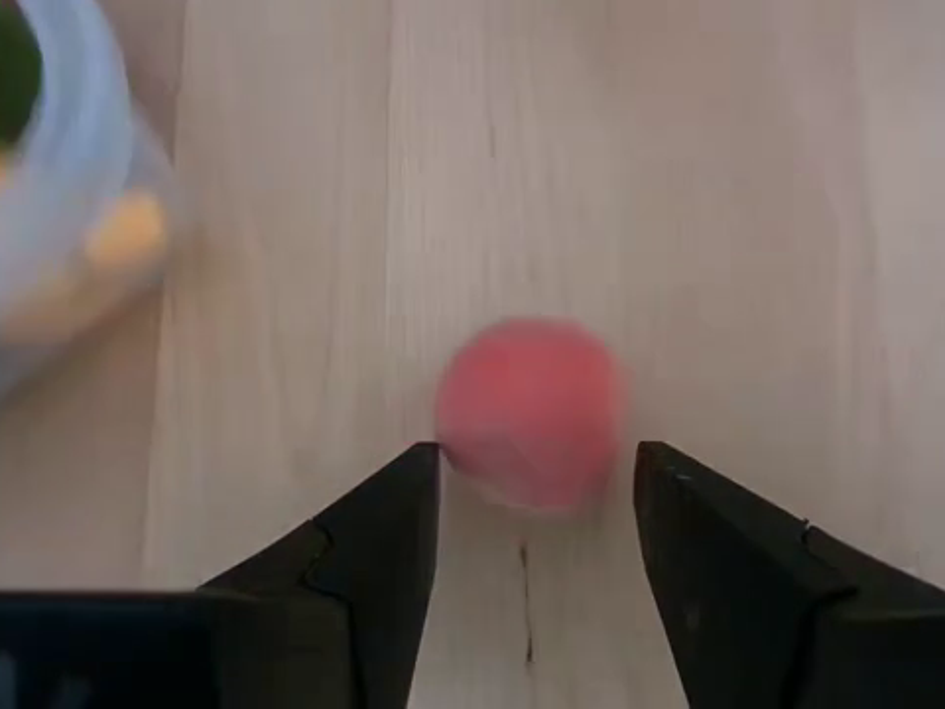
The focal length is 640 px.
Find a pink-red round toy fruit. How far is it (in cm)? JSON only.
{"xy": [528, 402], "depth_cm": 11.2}
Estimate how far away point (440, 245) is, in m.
0.126
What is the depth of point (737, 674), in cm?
7.3
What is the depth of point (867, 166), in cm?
12.0
